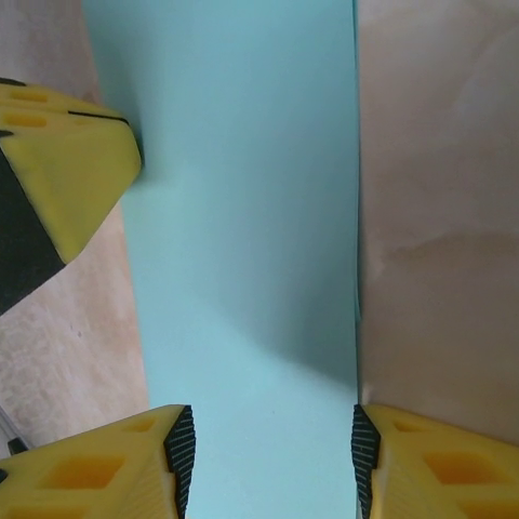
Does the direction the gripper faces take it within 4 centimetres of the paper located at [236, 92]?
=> No.
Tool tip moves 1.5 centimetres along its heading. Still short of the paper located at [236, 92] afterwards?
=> Yes.
